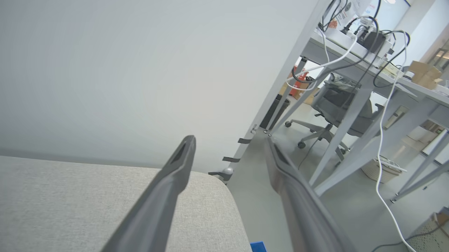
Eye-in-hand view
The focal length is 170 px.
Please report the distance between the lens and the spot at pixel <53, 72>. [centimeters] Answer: 32.1 centimeters.
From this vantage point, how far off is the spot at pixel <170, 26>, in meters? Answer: 0.344 meters.
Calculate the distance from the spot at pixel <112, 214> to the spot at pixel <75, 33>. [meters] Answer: 0.334 meters.
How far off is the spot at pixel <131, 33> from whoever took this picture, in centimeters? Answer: 33.3 centimeters.
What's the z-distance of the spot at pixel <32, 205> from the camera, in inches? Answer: 9.3 inches.
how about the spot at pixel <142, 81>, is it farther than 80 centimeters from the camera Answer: No.
